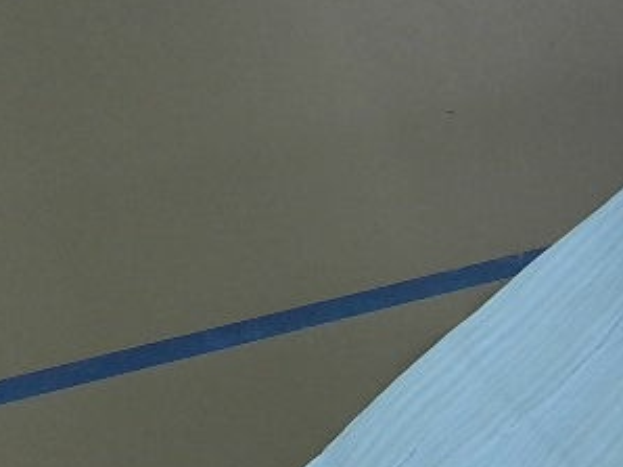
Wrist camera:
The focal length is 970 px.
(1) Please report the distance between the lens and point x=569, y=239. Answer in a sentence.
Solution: From the lens, point x=569, y=239 is about 46.7 cm away.
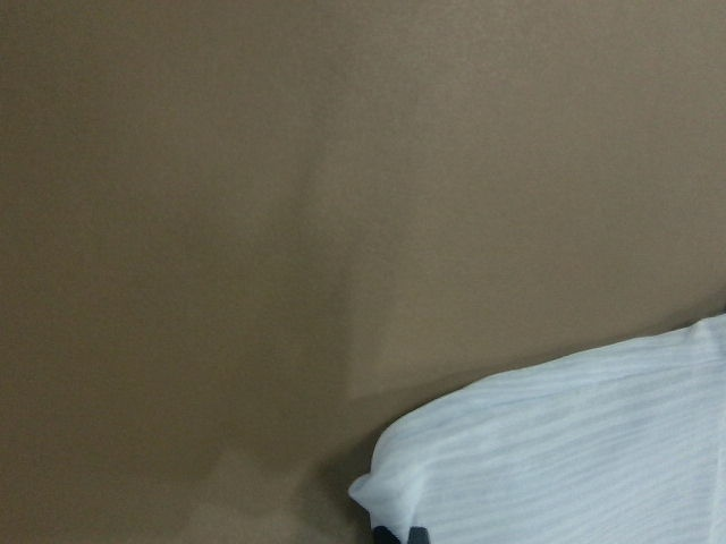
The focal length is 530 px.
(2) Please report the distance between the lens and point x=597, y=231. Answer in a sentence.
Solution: From the lens, point x=597, y=231 is about 18.7 cm away.
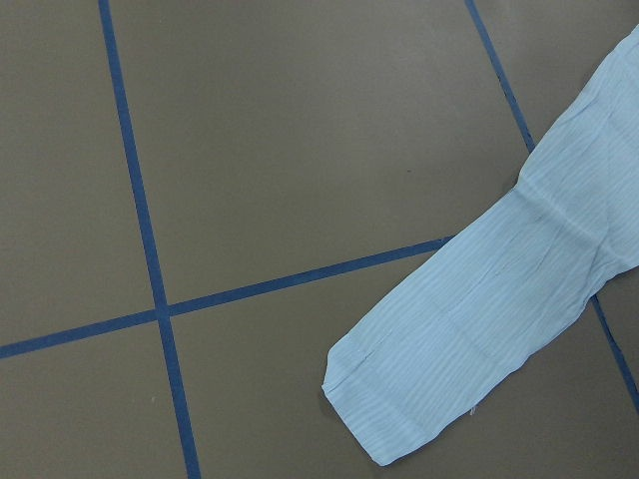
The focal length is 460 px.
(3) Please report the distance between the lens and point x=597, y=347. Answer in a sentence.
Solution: From the lens, point x=597, y=347 is about 44.5 cm away.
